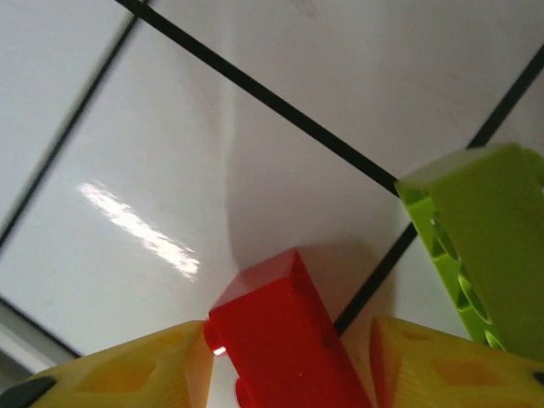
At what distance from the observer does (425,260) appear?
0.102 m

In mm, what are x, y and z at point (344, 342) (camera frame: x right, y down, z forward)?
(21, 40, 107)

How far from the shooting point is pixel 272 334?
8.1cm

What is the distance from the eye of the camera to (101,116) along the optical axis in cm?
11.0

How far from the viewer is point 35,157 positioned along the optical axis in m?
0.113

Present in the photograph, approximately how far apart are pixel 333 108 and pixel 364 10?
0.028m

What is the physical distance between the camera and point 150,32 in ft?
0.348

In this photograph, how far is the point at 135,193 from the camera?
110 mm

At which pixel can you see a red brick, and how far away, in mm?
(283, 347), 81 mm

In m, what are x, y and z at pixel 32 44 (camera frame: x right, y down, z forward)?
(-0.071, -0.047, 0.110)

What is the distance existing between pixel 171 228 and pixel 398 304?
0.070 meters

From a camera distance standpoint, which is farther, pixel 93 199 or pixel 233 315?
pixel 93 199

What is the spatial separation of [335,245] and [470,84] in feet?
0.187

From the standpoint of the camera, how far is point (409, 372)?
65 millimetres

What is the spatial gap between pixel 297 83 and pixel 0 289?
0.112 m

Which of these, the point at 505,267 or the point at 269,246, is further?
the point at 269,246

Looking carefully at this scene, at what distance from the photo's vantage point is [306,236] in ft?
0.346
